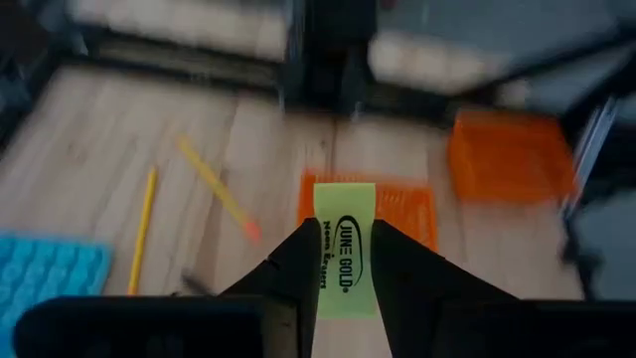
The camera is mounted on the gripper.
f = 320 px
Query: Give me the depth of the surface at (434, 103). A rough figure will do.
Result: 0.46 metres
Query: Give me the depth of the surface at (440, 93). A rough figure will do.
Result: 0.46 metres
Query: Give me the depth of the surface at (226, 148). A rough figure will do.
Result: 0.42 metres
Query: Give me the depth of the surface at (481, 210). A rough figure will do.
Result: 0.44 metres
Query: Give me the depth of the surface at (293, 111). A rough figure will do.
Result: 0.47 metres
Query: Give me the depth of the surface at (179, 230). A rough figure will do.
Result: 0.36 metres
